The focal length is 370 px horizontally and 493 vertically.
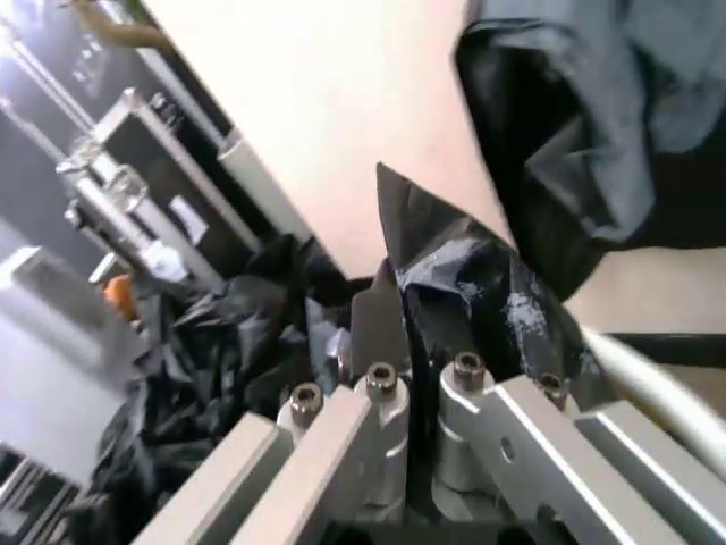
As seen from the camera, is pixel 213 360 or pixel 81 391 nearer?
pixel 213 360

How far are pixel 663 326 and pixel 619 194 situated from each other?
387 millimetres

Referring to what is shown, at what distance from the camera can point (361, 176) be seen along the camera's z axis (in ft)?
2.029

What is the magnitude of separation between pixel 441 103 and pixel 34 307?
56.24 inches

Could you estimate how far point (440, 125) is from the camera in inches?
19.15

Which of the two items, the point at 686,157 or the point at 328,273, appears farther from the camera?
the point at 328,273

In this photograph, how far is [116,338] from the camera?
147.8 centimetres

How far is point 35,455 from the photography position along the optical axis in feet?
4.062

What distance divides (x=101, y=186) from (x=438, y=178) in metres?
0.851

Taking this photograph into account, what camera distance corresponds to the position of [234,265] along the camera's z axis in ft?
3.688

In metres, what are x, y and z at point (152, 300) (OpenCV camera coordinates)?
(-0.512, 0.051, 0.915)

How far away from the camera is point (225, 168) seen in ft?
3.717

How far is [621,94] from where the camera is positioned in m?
0.229

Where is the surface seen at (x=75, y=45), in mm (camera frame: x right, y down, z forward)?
(-1038, -626, 1345)

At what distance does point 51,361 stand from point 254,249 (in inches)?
30.50

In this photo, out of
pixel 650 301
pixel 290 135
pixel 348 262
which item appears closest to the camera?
pixel 650 301

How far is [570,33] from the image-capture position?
0.724 feet

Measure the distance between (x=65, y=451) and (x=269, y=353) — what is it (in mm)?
1054

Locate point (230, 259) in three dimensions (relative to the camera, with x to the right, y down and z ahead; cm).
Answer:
(-38.5, -3.2, 111.7)

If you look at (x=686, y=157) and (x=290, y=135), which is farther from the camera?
(x=290, y=135)

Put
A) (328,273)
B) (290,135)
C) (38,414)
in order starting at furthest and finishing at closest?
(38,414) → (328,273) → (290,135)

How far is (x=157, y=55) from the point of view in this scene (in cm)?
116.6

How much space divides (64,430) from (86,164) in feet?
2.659
